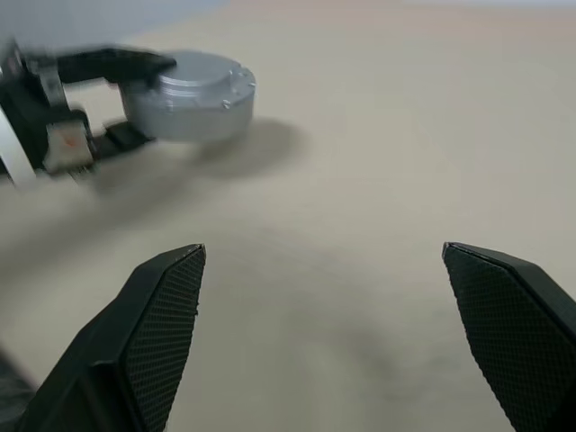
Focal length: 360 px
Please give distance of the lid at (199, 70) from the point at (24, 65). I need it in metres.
0.095 m
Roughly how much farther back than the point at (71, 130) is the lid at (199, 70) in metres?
0.034 m
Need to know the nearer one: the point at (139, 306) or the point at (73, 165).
the point at (139, 306)
